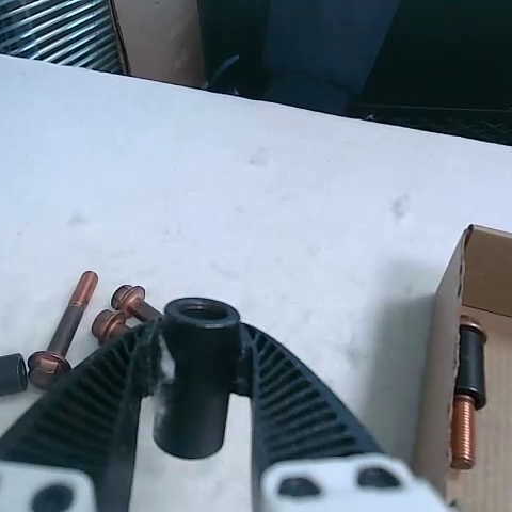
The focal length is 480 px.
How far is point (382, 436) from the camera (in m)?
0.211
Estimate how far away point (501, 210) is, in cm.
33.2
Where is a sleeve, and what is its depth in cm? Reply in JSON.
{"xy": [196, 372], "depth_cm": 12.5}
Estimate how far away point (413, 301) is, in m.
0.269
